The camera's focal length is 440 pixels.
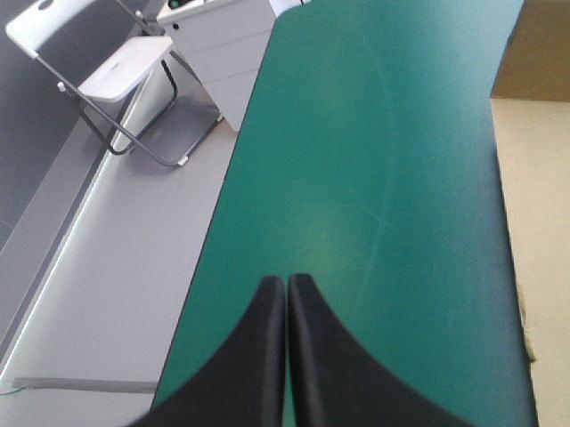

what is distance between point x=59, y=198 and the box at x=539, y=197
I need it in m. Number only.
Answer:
2.19
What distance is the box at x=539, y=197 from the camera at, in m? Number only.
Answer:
0.33
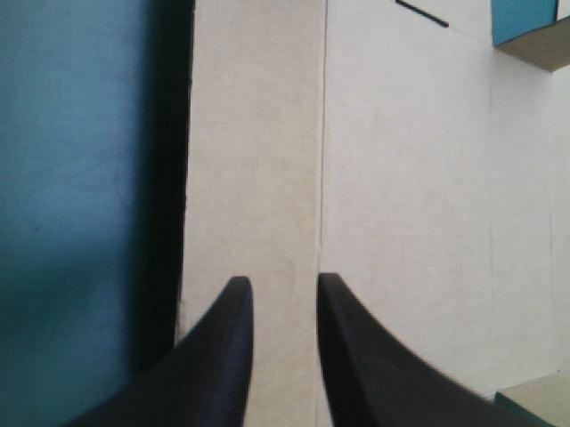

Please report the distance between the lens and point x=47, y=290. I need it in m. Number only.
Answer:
0.17
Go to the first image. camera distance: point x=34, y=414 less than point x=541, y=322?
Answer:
no
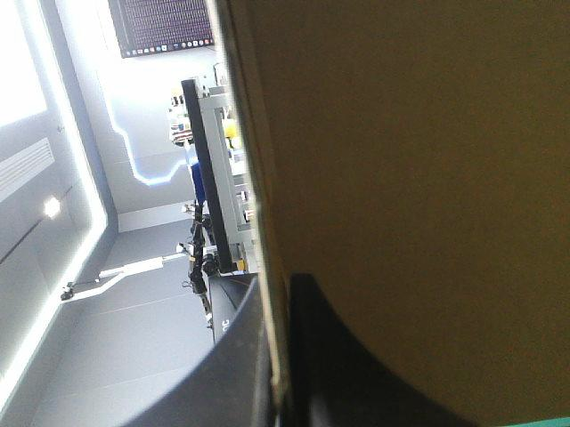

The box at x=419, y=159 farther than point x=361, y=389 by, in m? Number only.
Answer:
0.06
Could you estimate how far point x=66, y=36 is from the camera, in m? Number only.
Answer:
4.07
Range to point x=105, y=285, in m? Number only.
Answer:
2.05
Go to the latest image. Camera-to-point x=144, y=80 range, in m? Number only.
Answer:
4.31
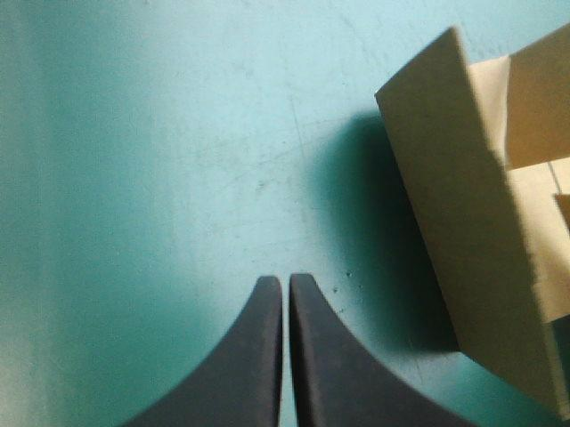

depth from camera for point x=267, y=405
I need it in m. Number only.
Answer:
0.06
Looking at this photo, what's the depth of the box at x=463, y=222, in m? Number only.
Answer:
0.24
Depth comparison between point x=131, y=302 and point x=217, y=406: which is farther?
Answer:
point x=131, y=302
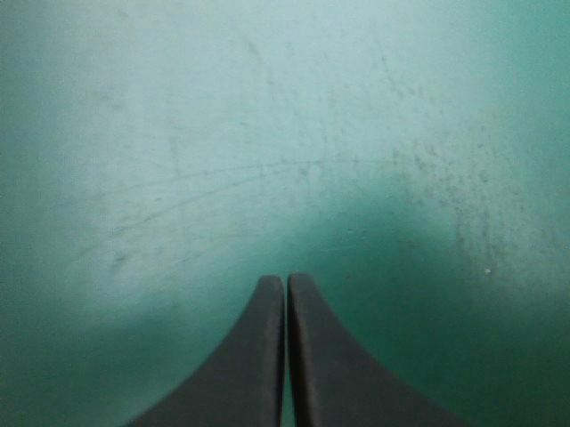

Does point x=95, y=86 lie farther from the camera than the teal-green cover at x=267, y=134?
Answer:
no
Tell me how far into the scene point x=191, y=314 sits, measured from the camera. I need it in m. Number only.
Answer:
0.23
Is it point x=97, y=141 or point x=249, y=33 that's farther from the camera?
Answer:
point x=249, y=33
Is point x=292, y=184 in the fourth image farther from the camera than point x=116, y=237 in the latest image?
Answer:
yes
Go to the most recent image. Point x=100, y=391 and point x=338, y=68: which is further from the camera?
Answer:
point x=338, y=68
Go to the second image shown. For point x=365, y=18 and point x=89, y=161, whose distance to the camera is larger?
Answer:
point x=365, y=18
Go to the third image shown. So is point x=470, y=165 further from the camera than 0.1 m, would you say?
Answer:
yes
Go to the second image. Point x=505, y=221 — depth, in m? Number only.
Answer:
0.38
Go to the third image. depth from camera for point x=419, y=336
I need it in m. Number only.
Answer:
0.14
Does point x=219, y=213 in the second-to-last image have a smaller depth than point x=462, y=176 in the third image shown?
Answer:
no
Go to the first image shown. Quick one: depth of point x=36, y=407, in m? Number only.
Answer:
1.51
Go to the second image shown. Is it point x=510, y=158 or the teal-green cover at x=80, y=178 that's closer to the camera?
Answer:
teal-green cover at x=80, y=178
